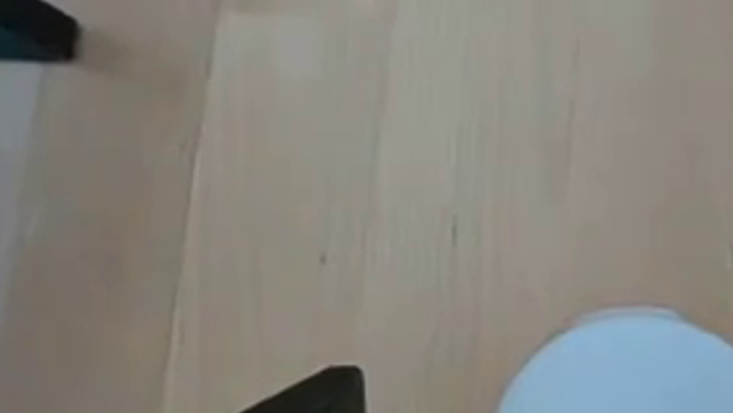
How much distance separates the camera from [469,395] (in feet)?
0.636

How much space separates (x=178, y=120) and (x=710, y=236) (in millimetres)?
136

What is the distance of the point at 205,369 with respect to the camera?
21.8cm

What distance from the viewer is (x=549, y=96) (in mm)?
201

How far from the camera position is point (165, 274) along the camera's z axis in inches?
8.90

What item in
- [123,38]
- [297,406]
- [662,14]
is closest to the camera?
[297,406]

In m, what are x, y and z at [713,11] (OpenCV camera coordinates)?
(0.080, -0.046, 0.191)

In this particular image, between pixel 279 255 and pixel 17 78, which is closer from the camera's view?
pixel 279 255

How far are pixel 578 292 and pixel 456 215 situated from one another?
0.034m

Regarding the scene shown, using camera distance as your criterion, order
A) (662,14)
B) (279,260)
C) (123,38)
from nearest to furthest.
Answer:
(662,14) < (279,260) < (123,38)

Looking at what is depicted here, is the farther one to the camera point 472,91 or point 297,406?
point 472,91

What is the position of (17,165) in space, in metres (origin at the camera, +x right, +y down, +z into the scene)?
(-0.089, -0.010, 0.247)

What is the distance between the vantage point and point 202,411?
21.6cm

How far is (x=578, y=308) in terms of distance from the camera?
0.189 metres

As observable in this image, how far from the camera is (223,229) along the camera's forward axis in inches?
8.78

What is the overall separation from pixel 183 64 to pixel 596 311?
12.4 centimetres

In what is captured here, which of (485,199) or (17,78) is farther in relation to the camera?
(17,78)

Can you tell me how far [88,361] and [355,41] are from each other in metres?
0.104

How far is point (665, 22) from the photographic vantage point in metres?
0.195

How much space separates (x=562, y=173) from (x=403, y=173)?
3.8cm

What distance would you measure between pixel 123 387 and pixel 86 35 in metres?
0.093

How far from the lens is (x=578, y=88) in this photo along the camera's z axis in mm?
199

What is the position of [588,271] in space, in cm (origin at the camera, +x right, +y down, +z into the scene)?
(5.1, 1.5, 19.0)
